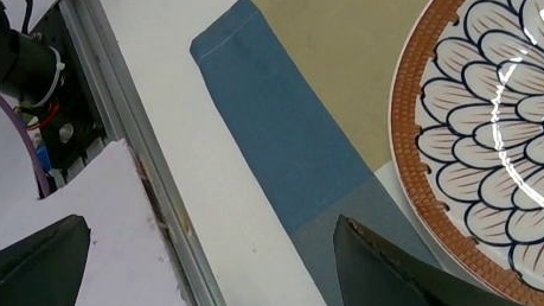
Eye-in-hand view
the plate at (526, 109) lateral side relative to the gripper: Right.
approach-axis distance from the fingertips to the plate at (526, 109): 3.6 inches.
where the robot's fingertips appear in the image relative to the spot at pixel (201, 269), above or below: Above.
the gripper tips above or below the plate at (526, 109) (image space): Below.
